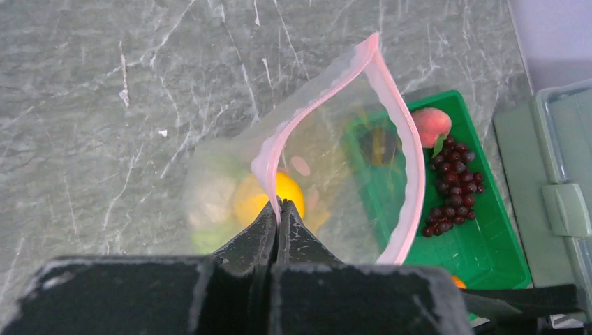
Query: how far pixel (97, 134) from pixel (164, 237)
Use centimetres. Digits only.
Result: 17.9
Query: What depth does the camera see pixel (179, 141) at? Use centimetres. Digits only.
Result: 46.4
Query: Measure how far pixel (405, 84) and pixel (578, 190) are from each other. Use centimetres. Digits only.
Result: 33.3
